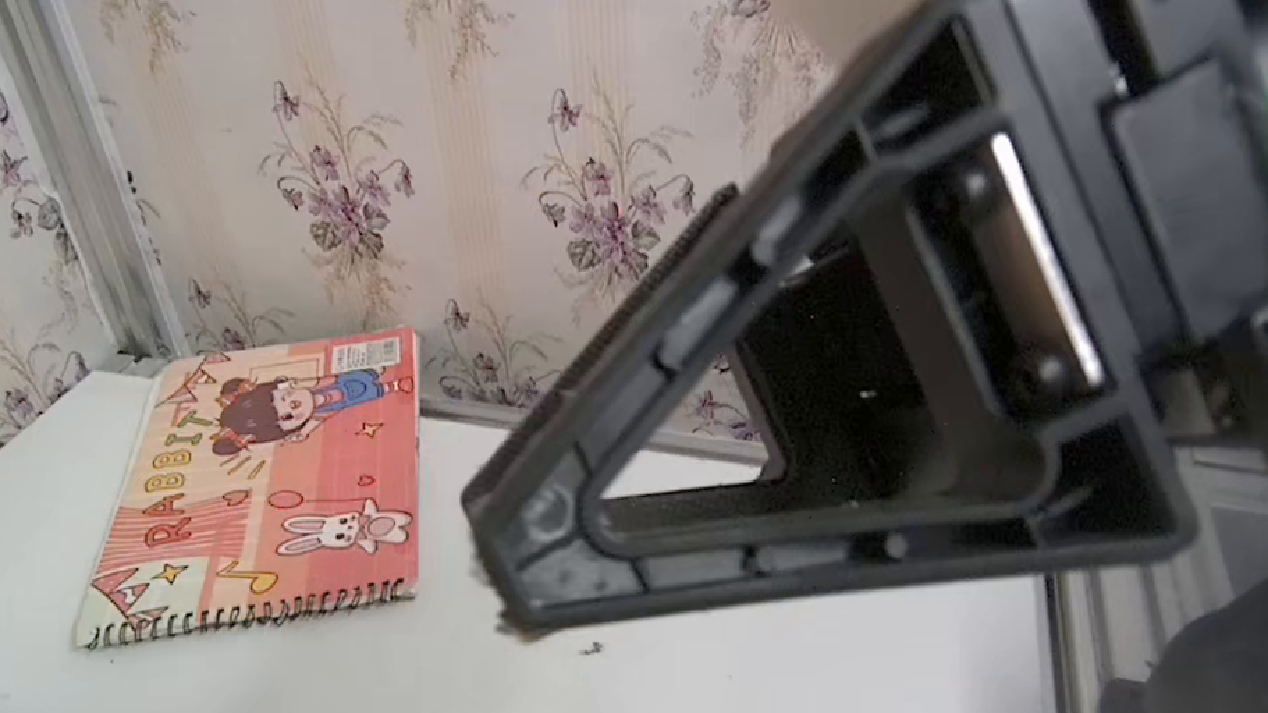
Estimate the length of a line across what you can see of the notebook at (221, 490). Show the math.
Real span ≈ 19.1 cm
Endpoints: (116, 505), (416, 465)
Span in pixels = sqrt((416 - 116)^2 + (505 - 465)^2) = 303 px
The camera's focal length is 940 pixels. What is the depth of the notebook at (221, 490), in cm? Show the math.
Distance = focal length * real span / span in pixels = 940 * 19.1 / 303 = 59.3 cm
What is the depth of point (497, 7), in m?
0.601
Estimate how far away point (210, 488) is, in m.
0.617
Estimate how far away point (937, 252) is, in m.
0.109
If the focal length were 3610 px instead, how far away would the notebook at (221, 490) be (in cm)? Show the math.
Distance = focal length * real span / span in pixels = 3610 * 19.1 / 303 = 227.6 cm
